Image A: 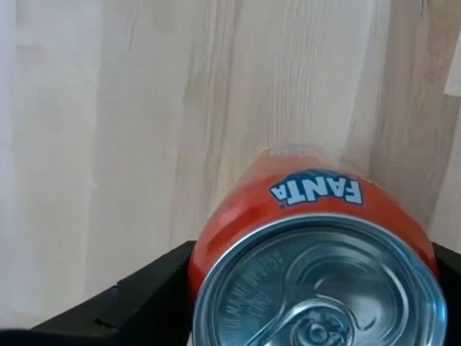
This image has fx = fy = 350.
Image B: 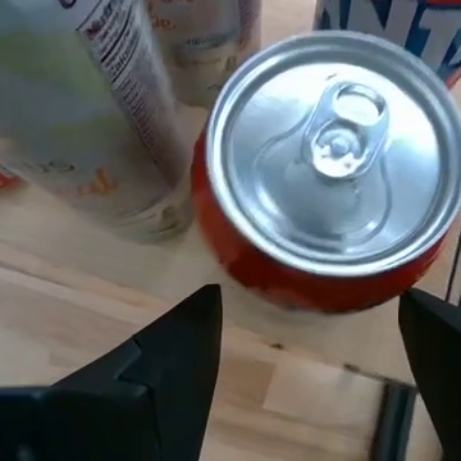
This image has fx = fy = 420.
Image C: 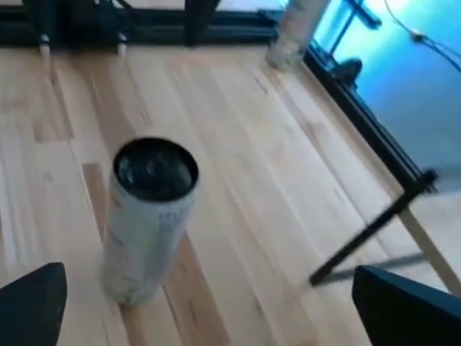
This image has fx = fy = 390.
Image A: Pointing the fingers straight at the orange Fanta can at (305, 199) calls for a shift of 0.004 m to the left and 0.030 m up.
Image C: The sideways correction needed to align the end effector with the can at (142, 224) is 0.036 m to the left.
